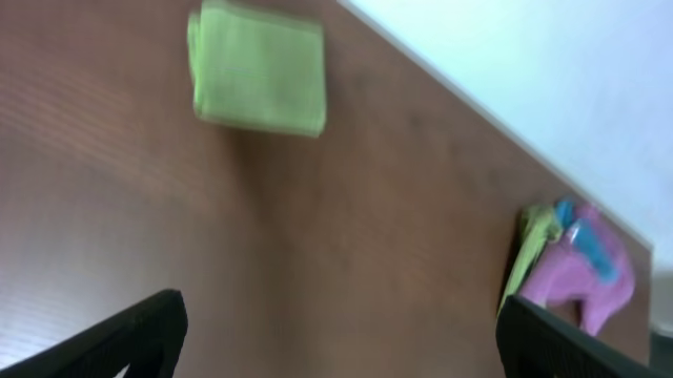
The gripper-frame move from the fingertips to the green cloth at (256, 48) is ten centimetres left, five centimetres up and thirty-five centimetres forward.
